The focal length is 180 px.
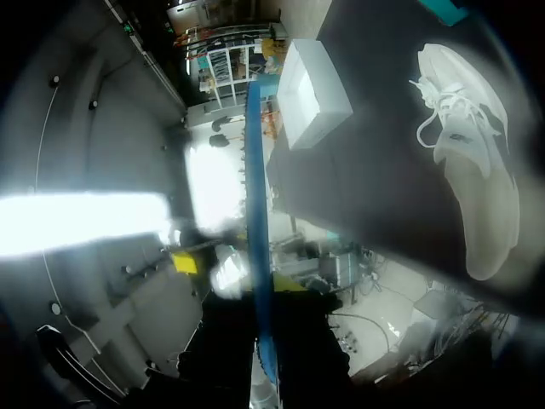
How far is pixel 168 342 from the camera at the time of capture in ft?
8.670

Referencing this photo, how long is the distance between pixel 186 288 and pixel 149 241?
1.660 metres

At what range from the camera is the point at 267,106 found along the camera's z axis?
4498 mm

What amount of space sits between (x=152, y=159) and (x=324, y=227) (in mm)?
4273

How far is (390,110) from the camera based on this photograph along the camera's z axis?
259mm

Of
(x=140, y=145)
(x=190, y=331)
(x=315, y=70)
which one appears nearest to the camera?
(x=315, y=70)

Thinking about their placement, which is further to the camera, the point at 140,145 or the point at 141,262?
the point at 140,145

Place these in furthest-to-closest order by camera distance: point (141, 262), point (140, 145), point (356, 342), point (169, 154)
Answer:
point (169, 154) > point (140, 145) > point (141, 262) > point (356, 342)

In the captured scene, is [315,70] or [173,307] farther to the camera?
[173,307]

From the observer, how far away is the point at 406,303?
39.48 inches

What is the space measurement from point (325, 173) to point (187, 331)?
4.970m

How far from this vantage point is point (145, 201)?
3.273 m

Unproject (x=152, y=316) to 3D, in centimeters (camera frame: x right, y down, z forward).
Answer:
(-226.0, 215.8, 251.0)

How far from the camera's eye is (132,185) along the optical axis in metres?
2.874

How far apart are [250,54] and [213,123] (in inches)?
86.21

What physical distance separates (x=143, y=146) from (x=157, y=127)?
835 mm

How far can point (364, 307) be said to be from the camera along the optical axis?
5.706ft

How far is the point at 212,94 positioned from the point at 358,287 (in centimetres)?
576.6

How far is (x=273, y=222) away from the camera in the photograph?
176.98 inches

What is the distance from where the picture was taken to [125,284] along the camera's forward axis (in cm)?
224.5

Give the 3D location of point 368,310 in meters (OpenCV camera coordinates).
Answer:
(1.226, 1.255, 1.655)

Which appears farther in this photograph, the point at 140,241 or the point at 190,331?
the point at 190,331

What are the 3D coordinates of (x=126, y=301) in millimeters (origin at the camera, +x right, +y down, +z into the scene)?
(-2093, 1406, 1784)
